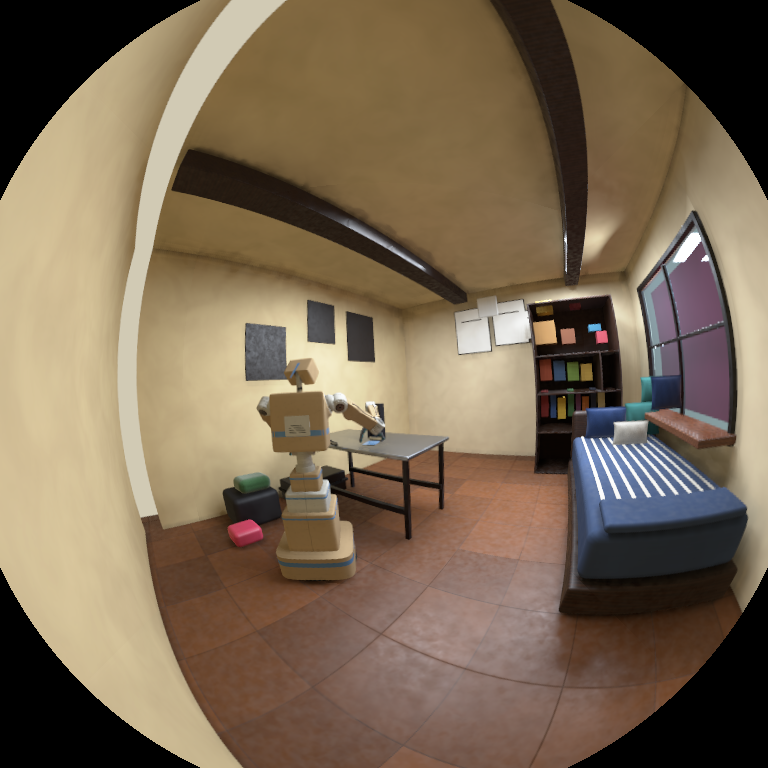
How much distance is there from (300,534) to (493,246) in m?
3.128

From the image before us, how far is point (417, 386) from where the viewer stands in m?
4.613

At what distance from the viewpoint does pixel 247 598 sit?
98.6 centimetres

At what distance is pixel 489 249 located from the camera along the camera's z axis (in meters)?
2.421

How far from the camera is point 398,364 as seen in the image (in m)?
4.556

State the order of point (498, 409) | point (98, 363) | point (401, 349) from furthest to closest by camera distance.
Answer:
point (401, 349) → point (498, 409) → point (98, 363)

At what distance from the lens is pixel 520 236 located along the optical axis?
6.794 feet

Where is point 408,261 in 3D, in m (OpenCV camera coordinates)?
(0.253, -1.265, 2.437)

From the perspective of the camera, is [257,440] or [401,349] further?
[401,349]

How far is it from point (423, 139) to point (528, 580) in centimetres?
269.1

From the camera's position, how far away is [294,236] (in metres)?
2.023

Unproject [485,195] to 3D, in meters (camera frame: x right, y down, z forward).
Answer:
(0.797, -1.480, 1.524)

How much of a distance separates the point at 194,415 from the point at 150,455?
0.592 metres

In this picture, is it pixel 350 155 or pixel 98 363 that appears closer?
pixel 98 363

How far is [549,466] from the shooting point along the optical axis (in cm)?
275.0

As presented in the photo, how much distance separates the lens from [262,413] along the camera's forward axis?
1498mm

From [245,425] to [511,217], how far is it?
128.41 inches

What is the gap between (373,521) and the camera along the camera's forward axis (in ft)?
6.807

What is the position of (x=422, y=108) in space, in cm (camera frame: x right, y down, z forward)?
(20.2, -144.8, 77.4)

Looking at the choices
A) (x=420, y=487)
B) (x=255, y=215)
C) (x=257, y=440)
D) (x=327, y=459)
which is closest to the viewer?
(x=255, y=215)

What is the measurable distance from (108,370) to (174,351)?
811 millimetres

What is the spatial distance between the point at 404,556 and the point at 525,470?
2.147m
